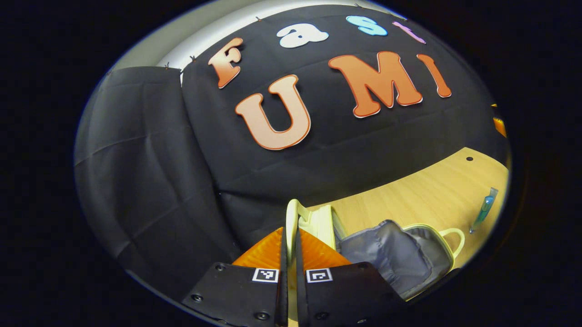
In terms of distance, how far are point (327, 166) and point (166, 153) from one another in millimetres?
814

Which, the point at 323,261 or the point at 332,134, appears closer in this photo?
the point at 323,261

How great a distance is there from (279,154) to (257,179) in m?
0.203

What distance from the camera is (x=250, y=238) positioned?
0.822 meters

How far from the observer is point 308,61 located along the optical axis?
480 mm

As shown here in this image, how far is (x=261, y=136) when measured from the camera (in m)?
0.680

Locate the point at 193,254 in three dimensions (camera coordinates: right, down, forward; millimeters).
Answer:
(-452, 461, 438)

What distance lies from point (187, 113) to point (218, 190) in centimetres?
57.9

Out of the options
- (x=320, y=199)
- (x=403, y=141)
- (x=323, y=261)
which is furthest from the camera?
(x=320, y=199)

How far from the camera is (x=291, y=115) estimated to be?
0.603m

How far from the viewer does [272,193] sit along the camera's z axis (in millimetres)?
793

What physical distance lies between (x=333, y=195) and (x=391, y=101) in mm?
617

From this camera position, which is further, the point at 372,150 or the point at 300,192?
the point at 300,192

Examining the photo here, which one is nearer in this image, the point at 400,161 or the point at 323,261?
the point at 323,261

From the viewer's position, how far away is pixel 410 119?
0.503 metres

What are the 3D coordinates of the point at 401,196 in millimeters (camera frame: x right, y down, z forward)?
(524, 162, 535)

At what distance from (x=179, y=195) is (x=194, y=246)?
0.292 metres

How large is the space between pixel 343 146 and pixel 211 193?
74.5 centimetres

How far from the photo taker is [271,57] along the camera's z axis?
503 mm

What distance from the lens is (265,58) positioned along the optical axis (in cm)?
50.8

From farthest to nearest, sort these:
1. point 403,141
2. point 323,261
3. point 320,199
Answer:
point 320,199 → point 403,141 → point 323,261

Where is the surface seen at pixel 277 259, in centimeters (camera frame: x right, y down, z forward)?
(-0.9, 7.0, 7.8)

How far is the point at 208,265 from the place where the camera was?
0.468 meters
